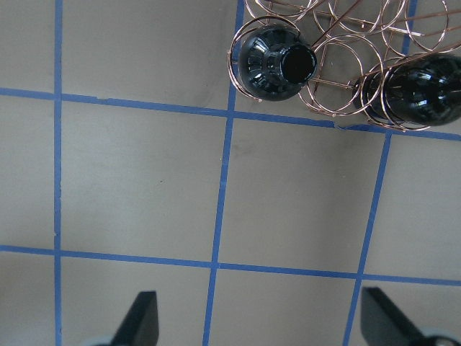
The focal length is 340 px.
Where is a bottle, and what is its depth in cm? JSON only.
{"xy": [277, 61], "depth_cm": 23.3}
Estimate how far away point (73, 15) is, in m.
0.449
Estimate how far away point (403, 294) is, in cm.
55.8
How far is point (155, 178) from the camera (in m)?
0.502
